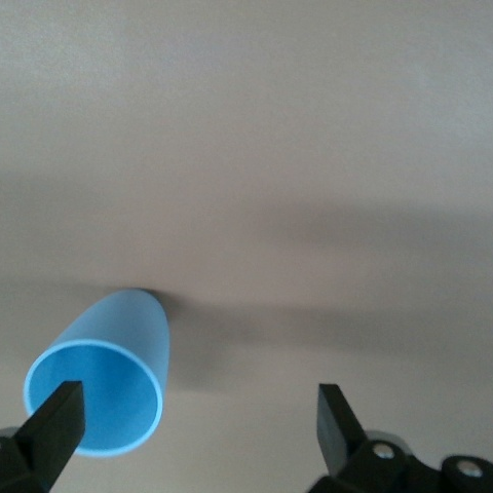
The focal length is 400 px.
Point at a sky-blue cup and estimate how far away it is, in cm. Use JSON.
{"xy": [119, 374], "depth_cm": 29.0}
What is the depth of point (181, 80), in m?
0.270
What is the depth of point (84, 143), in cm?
28.3
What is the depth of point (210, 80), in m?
0.270
